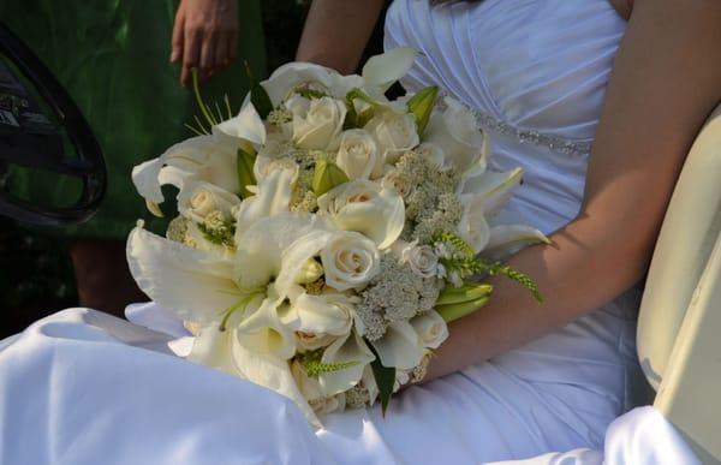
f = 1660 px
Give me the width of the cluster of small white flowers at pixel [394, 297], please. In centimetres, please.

Just about 7 cm.

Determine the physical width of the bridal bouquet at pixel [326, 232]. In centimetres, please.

roughly 32 cm

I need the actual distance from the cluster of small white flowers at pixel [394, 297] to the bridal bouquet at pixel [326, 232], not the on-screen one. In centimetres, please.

My estimate is 8 cm.

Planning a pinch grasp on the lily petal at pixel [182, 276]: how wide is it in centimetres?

I'd say 5 cm.

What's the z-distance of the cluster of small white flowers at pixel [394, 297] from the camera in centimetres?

Looks like 132 cm.

